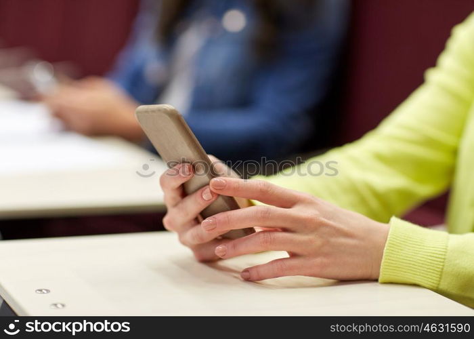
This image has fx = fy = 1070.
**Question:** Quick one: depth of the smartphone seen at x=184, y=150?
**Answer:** 0.866 metres.

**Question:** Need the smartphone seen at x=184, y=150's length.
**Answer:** 0.130 metres.

